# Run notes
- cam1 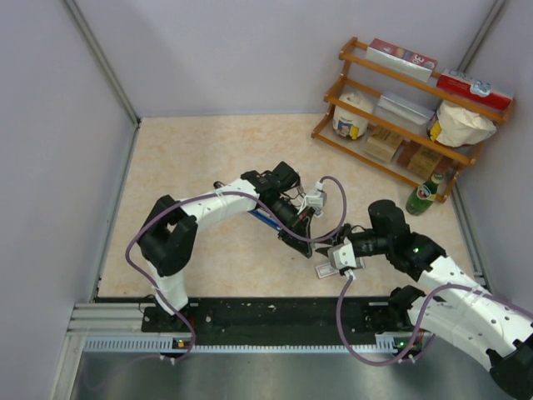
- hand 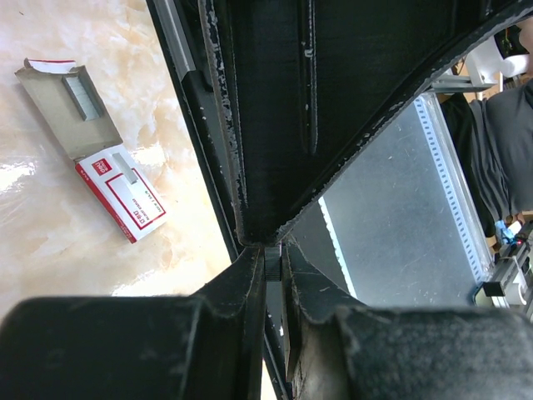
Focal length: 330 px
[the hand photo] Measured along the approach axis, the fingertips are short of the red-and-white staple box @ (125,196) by 0.072 m.
